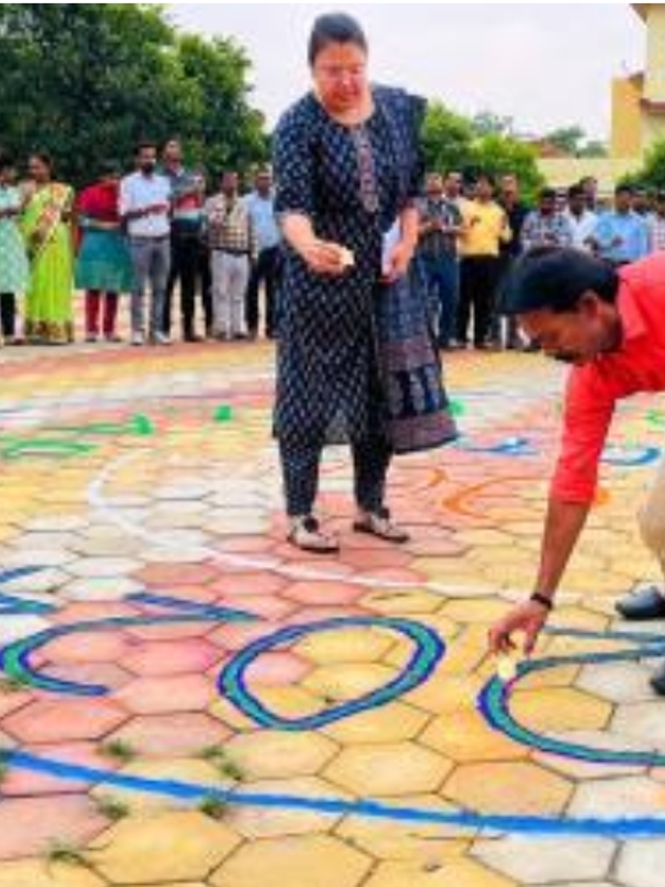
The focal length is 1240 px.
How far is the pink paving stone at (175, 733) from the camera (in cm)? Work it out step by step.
Edge pixels: (105, 739), (230, 733)
Real size ~ 30.0 cm
Size in the image = sqrt((230 - 105)**2 + (739 - 733)**2) = 125 px
Depth = focal length * real size / size in the image = 1240 * 30.0 / 125 = 297.6 cm
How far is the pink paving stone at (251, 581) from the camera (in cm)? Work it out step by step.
Edge pixels: (213, 581), (290, 583)
Real size ~ 26.1 cm
Size in the image = sqrt((290 - 213)**2 + (583 - 581)**2) = 77 px
Depth = focal length * real size / size in the image = 1240 * 26.1 / 77 = 420.3 cm
